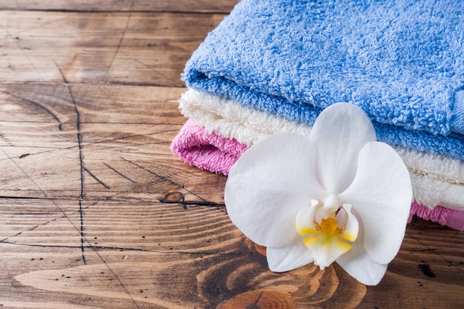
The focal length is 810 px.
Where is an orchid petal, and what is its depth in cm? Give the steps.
Position in the image: (381, 199)
Endpoints: (376, 141), (385, 263)
Size in pixels = sqrt((385 - 376)^2 + (263 - 141)^2) = 122 px
Actual size: about 6.1 cm
Distance from the camera = focal length * actual size / size in pixels = 810 * 6.1 / 122 = 40.5 cm
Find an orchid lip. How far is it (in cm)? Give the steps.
Position in the image: (327, 230)
Endpoints: (323, 268), (329, 195)
Size in pixels = sqrt((329 - 323)^2 + (268 - 195)^2) = 73 px
Actual size: about 3.8 cm
Distance from the camera = focal length * actual size / size in pixels = 810 * 3.8 / 73 = 42.2 cm
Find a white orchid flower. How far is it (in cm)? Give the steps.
Position in the image: (323, 196)
Endpoints: (227, 184), (409, 207)
Size in pixels = sqrt((409 - 227)^2 + (207 - 184)^2) = 183 px
Actual size: about 9.4 cm
Distance from the camera = focal length * actual size / size in pixels = 810 * 9.4 / 183 = 41.6 cm
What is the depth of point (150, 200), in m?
0.481
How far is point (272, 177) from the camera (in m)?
0.414
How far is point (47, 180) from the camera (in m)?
0.496
